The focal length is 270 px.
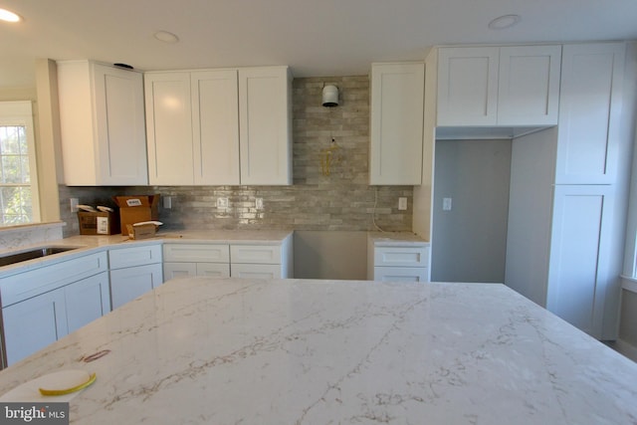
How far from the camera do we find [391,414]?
50 centimetres

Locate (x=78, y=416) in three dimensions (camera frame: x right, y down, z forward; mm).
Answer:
(-433, 367, 490)

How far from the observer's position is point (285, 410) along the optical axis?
51 centimetres

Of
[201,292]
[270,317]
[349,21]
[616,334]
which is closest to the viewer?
[270,317]

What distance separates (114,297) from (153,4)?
2074 mm

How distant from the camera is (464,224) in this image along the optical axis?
2584mm

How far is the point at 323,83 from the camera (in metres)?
2.62

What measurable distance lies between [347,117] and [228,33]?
1.23 metres

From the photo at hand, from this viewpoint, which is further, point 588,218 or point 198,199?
point 198,199

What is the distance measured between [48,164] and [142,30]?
1.46 metres

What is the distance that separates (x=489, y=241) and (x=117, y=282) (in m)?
3.24

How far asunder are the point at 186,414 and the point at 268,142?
7.15 feet

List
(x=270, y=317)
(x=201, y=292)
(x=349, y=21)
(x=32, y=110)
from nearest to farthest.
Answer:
(x=270, y=317)
(x=201, y=292)
(x=349, y=21)
(x=32, y=110)

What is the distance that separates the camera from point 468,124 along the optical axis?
2.04 metres

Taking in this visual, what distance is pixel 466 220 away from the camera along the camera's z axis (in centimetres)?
257

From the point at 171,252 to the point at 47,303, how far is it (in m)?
0.79

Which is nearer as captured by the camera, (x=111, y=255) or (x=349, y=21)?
(x=349, y=21)

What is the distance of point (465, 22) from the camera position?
1.72 m

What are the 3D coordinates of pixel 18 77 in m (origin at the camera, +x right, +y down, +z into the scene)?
(-2.87, -1.29, 2.60)

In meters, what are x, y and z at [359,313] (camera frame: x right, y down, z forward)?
(0.14, 0.34, 0.91)

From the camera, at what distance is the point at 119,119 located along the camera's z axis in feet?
7.88

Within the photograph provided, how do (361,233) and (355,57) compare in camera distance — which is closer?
(355,57)

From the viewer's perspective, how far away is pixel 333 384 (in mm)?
576
